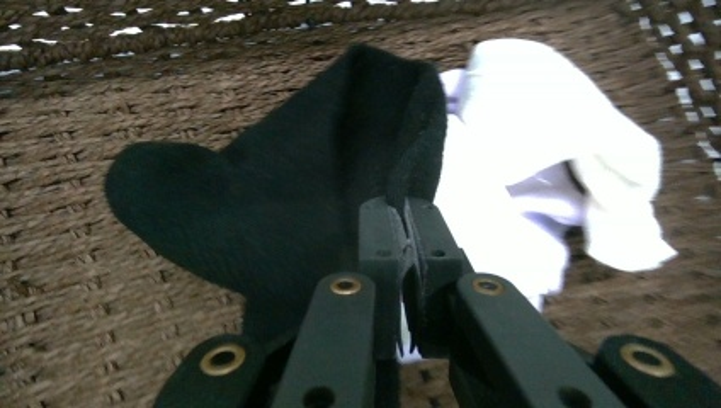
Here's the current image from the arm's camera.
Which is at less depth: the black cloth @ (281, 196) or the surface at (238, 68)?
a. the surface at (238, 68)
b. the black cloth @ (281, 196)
b.

